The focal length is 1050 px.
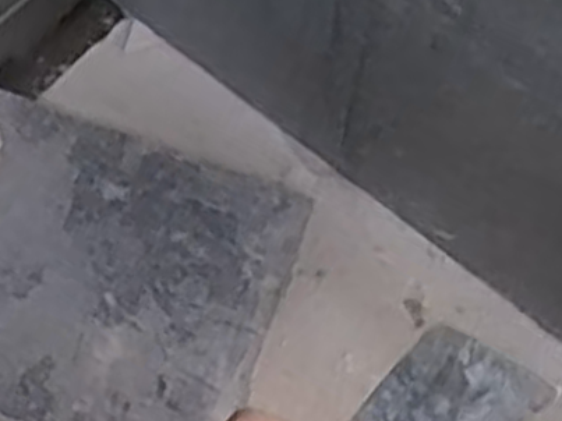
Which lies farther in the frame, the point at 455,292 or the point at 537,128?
the point at 455,292

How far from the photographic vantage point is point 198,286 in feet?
2.223

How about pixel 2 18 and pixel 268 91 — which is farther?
pixel 2 18

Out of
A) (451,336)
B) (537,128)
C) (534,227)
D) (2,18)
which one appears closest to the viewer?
(451,336)

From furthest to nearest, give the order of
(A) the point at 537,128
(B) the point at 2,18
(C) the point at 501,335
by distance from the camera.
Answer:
(B) the point at 2,18
(C) the point at 501,335
(A) the point at 537,128

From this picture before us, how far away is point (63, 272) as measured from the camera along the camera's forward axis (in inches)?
26.63

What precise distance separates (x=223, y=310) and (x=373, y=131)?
0.148 metres

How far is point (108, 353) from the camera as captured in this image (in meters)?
0.655

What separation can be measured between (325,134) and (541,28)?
9.71 inches

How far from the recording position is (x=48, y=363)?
2.132 ft

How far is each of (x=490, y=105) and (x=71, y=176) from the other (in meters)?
0.292

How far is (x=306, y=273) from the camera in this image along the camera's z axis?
702mm

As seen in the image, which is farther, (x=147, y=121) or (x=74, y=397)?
(x=147, y=121)

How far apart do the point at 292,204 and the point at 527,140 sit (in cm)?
19.4

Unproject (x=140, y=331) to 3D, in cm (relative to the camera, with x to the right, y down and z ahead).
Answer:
(-8.9, 7.6, 66.2)

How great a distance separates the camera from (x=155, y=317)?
0.667 m

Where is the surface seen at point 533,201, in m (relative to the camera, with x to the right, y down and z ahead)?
(0.145, -0.005, 0.606)

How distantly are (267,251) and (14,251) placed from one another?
165mm

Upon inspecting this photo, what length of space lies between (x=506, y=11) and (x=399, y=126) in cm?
15.1

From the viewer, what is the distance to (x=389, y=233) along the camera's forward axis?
2.366ft

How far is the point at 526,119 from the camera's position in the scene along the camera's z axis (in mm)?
542

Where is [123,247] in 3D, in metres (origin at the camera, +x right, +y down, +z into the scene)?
(-0.103, 0.024, 0.685)

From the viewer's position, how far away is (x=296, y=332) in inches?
27.11
